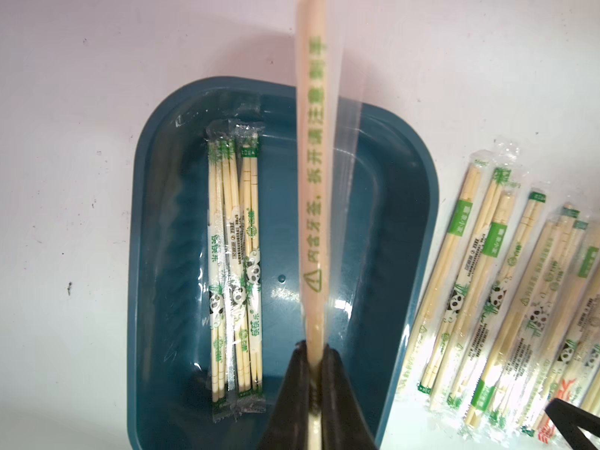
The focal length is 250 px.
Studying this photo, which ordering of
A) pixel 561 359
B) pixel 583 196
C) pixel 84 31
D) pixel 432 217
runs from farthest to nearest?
pixel 561 359 → pixel 583 196 → pixel 84 31 → pixel 432 217

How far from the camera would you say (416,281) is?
0.482ft

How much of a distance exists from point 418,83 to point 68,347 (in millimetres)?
345

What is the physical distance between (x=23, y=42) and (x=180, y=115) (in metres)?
0.141

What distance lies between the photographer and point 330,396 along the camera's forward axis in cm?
6.7

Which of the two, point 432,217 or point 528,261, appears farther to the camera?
point 528,261

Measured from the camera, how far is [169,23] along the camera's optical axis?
17.4cm

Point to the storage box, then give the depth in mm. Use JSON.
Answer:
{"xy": [379, 234], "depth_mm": 193}

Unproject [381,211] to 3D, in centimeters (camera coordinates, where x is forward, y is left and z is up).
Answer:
(19.2, -6.4, 1.0)

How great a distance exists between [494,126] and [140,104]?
0.871ft

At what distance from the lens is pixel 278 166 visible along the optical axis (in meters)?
0.192

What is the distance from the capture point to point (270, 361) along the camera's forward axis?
0.224 meters

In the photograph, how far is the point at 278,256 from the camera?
0.675ft

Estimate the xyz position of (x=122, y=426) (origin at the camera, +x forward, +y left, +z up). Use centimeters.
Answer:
(23.8, 16.1, -17.1)

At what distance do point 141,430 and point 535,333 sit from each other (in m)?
0.322

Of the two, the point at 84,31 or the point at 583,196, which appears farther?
the point at 583,196

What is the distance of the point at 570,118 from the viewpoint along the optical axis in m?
0.187

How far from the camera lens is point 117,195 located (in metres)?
0.197
